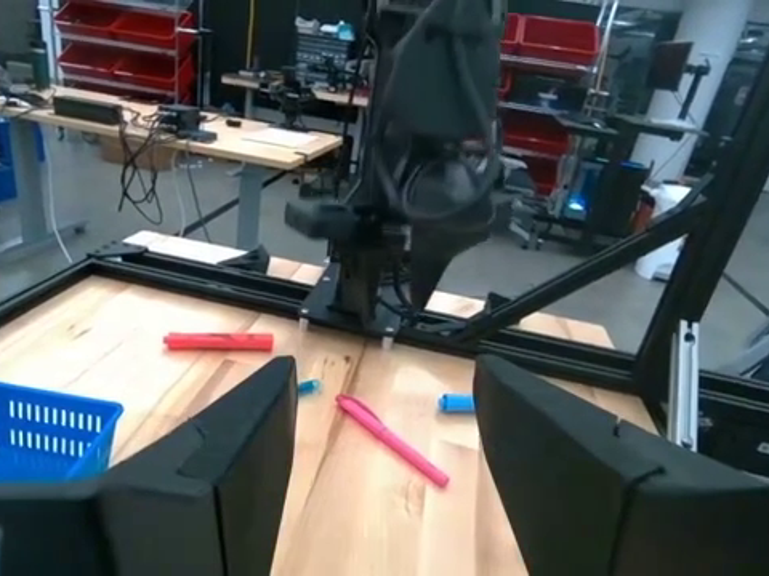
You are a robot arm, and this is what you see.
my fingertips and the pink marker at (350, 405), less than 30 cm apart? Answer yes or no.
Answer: no
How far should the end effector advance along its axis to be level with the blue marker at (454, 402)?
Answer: 14.5 in
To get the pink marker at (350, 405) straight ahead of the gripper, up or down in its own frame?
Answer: down
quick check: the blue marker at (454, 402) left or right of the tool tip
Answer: right
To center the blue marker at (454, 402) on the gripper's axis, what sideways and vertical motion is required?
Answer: right by 4.1 in, then down by 9.2 in
